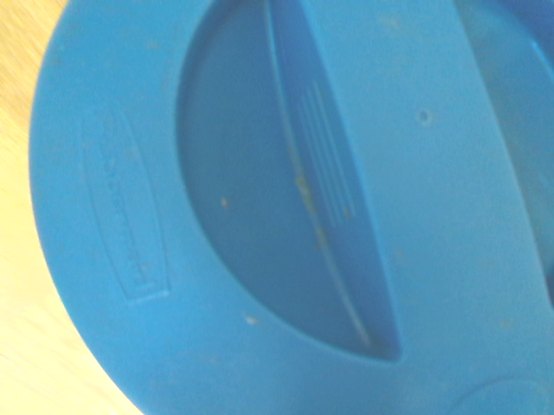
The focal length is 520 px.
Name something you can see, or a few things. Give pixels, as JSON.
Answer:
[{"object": "blue lid", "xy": [286, 207]}]

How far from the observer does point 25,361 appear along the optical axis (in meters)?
0.408

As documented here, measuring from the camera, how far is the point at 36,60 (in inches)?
10.92
